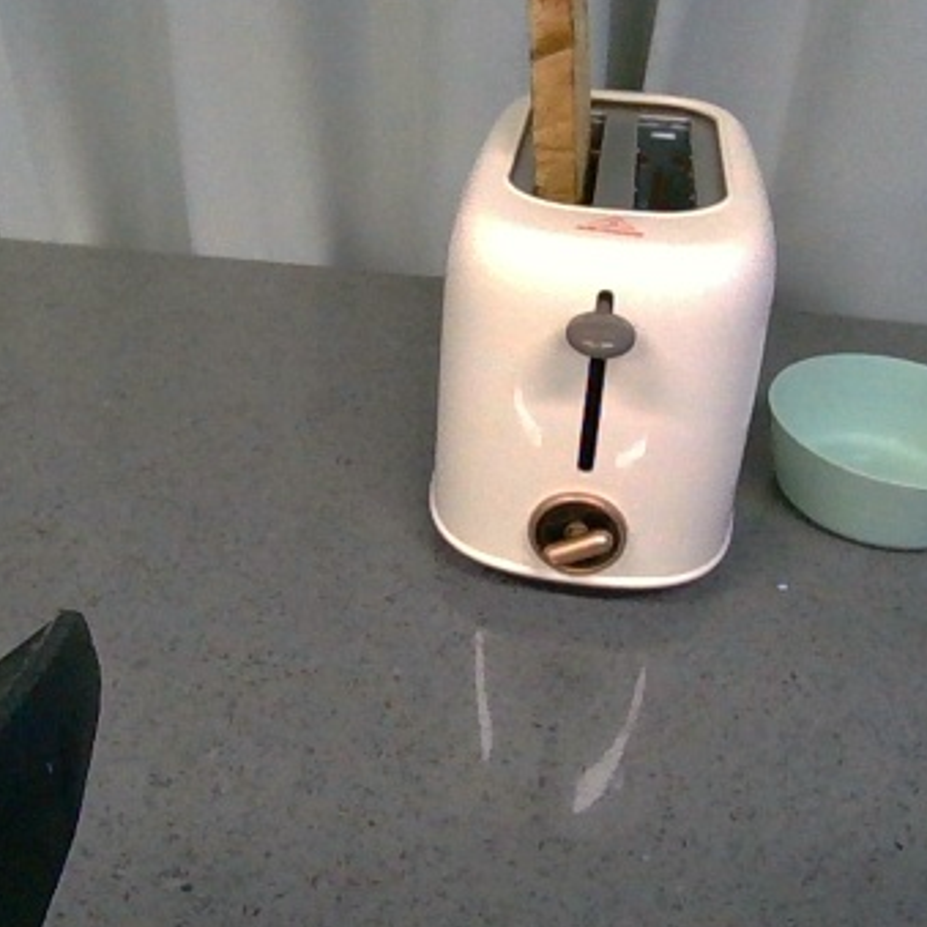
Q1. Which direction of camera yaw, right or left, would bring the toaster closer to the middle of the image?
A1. Right

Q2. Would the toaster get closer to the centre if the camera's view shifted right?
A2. Yes

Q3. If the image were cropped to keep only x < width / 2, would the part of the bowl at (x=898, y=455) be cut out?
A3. Yes

